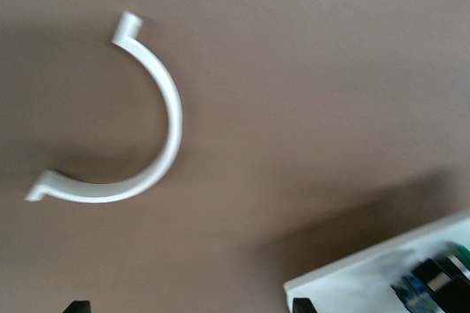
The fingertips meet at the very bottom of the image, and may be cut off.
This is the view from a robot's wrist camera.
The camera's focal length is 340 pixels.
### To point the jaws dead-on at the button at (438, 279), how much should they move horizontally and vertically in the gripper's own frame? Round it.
Right 22 cm; down 5 cm.

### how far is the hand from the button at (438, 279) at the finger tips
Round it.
27 cm.

